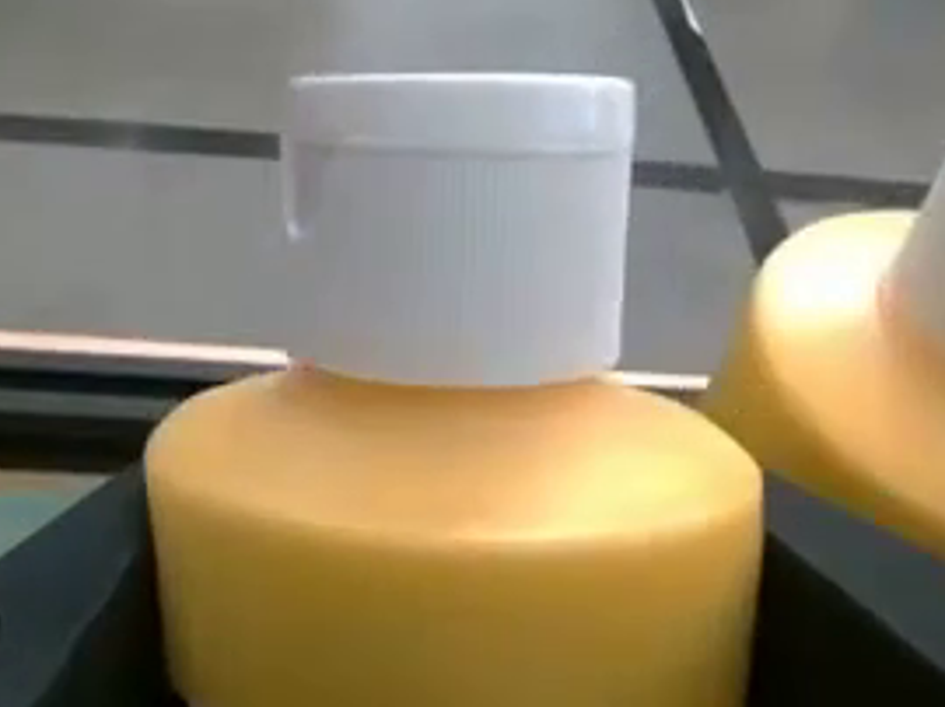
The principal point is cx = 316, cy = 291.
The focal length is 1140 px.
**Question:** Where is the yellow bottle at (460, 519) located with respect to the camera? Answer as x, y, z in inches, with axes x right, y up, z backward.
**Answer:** (0.3, -0.6, -2.9)

